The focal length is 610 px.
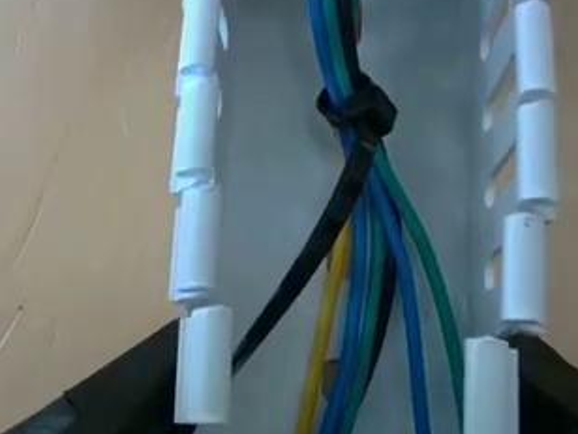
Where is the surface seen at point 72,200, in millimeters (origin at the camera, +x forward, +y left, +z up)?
(131, 47, 4)

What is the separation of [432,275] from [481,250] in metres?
0.011

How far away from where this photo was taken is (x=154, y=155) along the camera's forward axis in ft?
0.437

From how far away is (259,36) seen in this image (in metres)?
0.139

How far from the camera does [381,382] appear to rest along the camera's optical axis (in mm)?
118

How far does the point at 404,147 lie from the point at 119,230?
64 mm

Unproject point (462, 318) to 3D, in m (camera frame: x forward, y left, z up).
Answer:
(0.120, -0.034, -0.020)

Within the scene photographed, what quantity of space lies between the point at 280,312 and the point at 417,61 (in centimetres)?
6.4

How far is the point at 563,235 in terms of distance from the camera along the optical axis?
0.414 feet

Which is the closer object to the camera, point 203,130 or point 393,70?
point 203,130

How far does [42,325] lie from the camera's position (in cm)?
12.4

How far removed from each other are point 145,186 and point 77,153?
17mm

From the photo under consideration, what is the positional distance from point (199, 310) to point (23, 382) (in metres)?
0.058

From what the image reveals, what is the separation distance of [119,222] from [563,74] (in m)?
0.102

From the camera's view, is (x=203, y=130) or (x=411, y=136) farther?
(x=411, y=136)

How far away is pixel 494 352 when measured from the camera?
0.286 ft

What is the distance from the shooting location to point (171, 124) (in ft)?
0.443

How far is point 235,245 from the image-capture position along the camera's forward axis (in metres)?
0.127

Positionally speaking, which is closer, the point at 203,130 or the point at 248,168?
the point at 203,130

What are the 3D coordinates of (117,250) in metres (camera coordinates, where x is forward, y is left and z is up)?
(0.128, 0.037, -0.007)

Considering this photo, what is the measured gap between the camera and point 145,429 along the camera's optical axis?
72 mm
